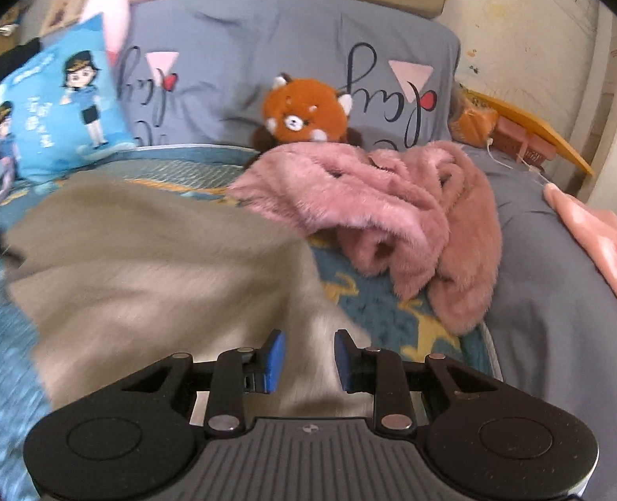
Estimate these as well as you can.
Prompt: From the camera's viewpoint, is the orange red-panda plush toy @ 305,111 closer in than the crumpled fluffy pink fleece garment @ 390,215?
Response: nope

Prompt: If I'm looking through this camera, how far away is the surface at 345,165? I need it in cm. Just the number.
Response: 40.6

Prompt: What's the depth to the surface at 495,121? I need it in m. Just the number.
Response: 0.510

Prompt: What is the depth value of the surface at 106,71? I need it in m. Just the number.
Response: 0.495

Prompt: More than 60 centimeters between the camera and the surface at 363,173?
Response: nope

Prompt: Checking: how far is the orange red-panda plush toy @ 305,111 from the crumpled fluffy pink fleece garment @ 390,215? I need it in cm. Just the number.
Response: 25.0

